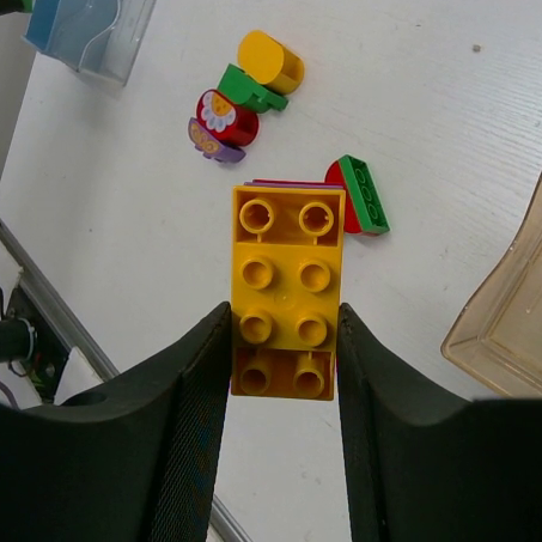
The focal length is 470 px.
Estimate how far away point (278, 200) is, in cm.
13.3
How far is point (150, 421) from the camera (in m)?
0.066
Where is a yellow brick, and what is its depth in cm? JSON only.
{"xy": [287, 230], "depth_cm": 13.5}
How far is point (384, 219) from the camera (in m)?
0.385
